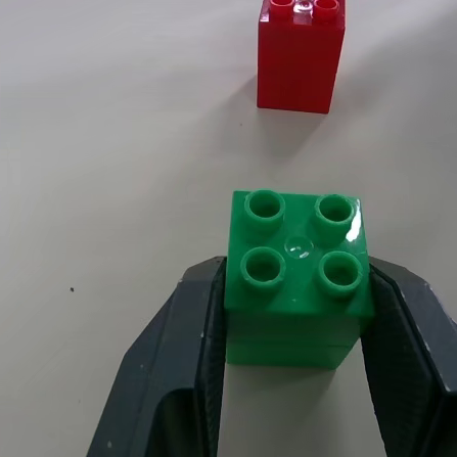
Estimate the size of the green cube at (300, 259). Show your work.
Real span ≈ 4.3 cm
Edges: (296, 365), (303, 194)
Apparent span = √((303 - 296)² + (365 - 194)²) = 171 px
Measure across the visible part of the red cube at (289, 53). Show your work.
Real span ≈ 3.2 cm
Edges: (259, 53), (339, 55)
Apparent span = √((339 - 259)² + (55 - 53)²) = 80 px
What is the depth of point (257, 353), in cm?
10.1
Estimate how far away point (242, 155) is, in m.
0.159
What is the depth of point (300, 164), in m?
0.156
